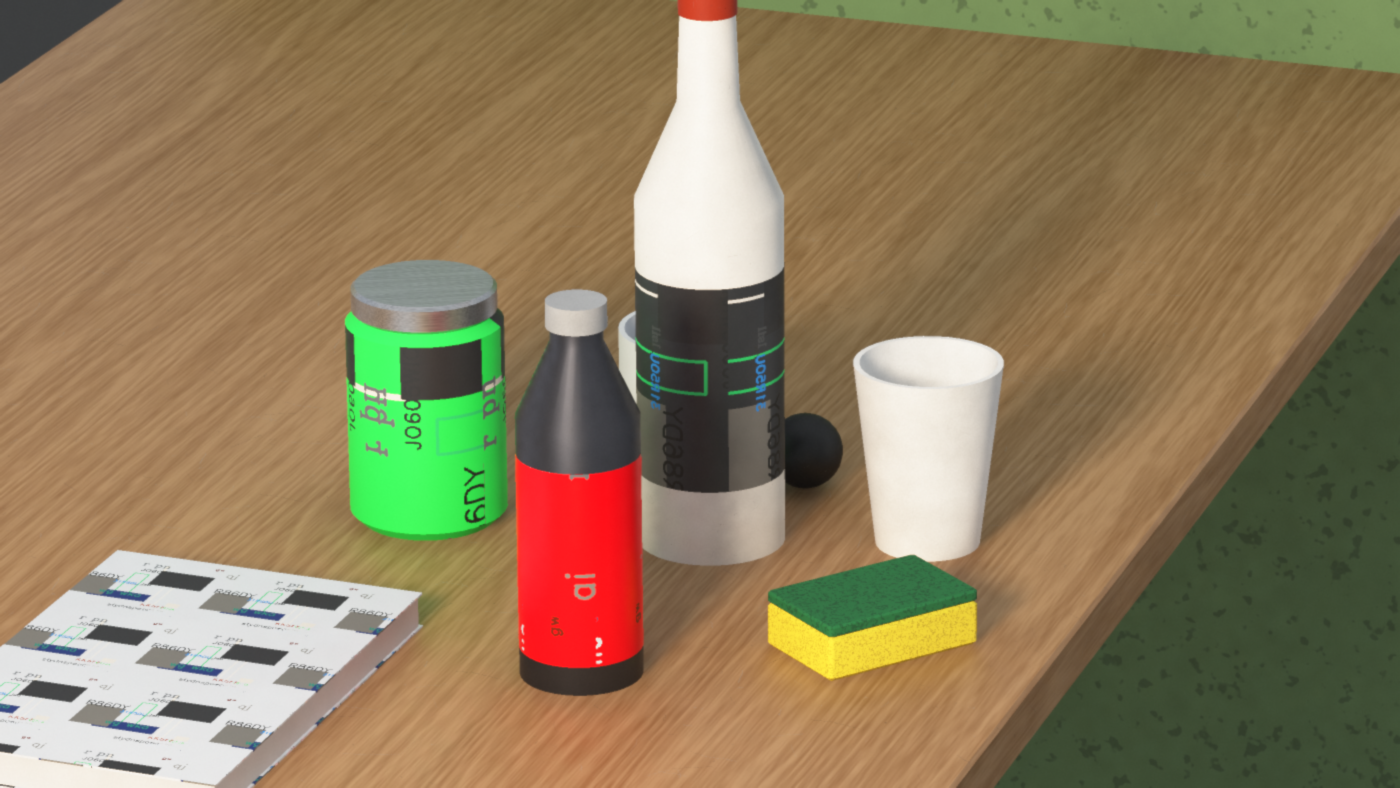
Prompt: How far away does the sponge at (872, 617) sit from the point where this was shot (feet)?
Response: I'd estimate 10.3 feet.

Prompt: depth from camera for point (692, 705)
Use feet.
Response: It's roughly 10.3 feet from the lens.

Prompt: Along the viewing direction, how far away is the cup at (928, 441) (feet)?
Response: Estimated at 10.7 feet.

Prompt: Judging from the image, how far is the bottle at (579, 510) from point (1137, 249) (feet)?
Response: I'd say 2.4 feet.

